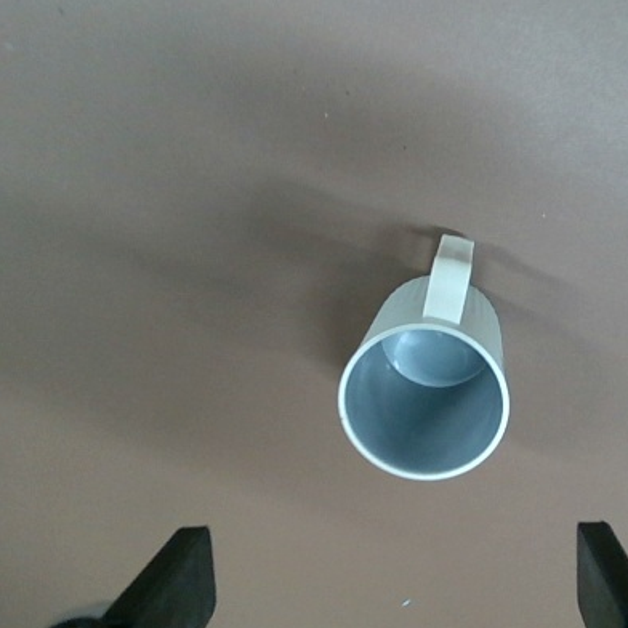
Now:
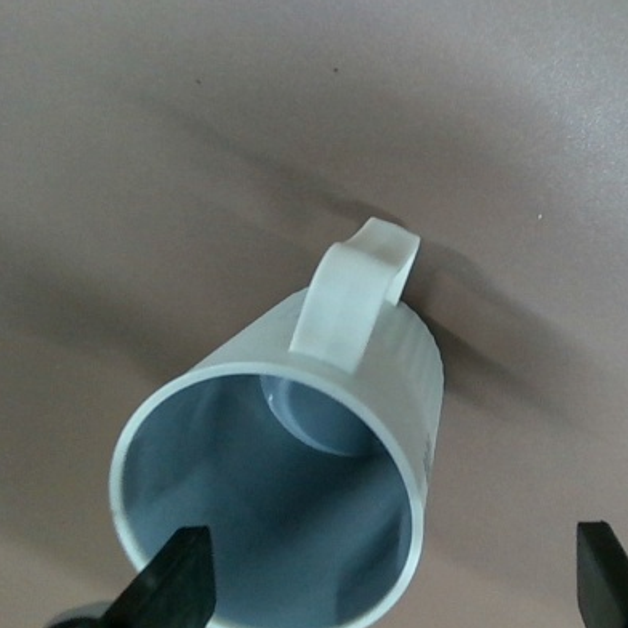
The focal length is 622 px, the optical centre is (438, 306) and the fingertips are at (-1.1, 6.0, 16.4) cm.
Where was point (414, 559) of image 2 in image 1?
[503, 428]
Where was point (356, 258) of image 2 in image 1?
[452, 263]
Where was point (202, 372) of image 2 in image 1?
[375, 338]
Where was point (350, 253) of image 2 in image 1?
[448, 261]
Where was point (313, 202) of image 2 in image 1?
[402, 230]
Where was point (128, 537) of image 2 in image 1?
[357, 442]
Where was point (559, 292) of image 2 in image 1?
[564, 260]
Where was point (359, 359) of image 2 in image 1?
[461, 315]
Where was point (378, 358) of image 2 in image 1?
[467, 316]
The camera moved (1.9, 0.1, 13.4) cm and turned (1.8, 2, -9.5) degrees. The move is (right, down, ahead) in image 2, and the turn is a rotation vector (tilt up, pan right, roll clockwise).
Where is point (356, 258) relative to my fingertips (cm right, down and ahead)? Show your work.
In image 1: (452, 263)
Lens distortion: small
Without the rotation = (452, 263) rotated by (-1.8, -2, 9.5) degrees = (436, 284)
Parallax in x = 436 - 356 = 80 px
Pixels from centre = 436 - 438 = -2 px
Depth = (focal length * move right - pixels from centre * move ahead) / parallax = (622 * 1.9 - (-2) * 13.4) / 80 = (1181.8 - (-26.8)) / 80 = 1208.6 / 80 = 15.1 cm
Right of the camera = (x - centre x) * depth / focal length = (356 - 438) * 15.1 / 622 = -2.0 cm
Down from the camera = (y - centre y) * depth / focal length = (258 - 306) * 15.1 / 622 = -1.2 cm
From the fingertips = (right, down, depth) - fingertips = (-2.0, -1.2, 15.1) - (-1.1, 6.0, 16.4) = (-0.9, -7.2, -1.3) cm
Would the fingertips close on that exact spot? no
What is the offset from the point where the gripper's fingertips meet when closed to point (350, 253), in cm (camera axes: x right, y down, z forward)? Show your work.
In image 1: (448, 261)
Lens distortion: small
Without the rotation = (448, 261) rotated by (-1.8, -2, 9.5) degrees = (432, 281)
Parallax in x = 432 - 350 = 82 px
Pixels from centre = 432 - 438 = -6 px
Depth = (focal length * move right - pixels from centre * move ahead) / parallax = (622 * 1.9 - (-6) * 13.4) / 82 = (1181.8 - (-80.4)) / 82 = 1262.2 / 82 = 15.4 cm
Right of the camera = (x - centre x) * depth / focal length = (350 - 438) * 15.4 / 622 = -2.2 cm
Down from the camera = (y - centre y) * depth / focal length = (253 - 306) * 15.4 / 622 = -1.3 cm
From the fingertips = (right, down, depth) - fingertips = (-2.2, -1.3, 15.4) - (-1.1, 6.0, 16.4) = (-1.1, -7.3, -1.0) cm
Would the fingertips close on that exact spot? no
